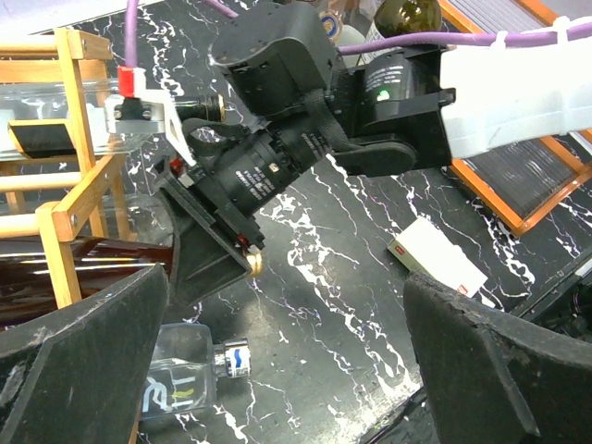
Depth comparison between pixel 294,258 and the wine rack at 61,222: which is farther?
pixel 294,258
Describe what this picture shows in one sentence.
A black robot arm with a white sleeve reaches toward bottles lying in and around a wooden rack on a dark, white-veined marble-look surface, with a small white box nearby.
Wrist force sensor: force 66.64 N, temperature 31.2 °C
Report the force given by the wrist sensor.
The wrist sensor gives a force of 66.64 N.
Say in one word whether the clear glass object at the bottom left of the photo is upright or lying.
Lying
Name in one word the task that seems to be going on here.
Racking
Work out how far pixel 385,30 is from the camera's viewpoint. (Unit: metres)
0.440 m
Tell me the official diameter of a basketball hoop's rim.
A regulation basketball rim is 18 inches, or about 46 cm, in diameter.
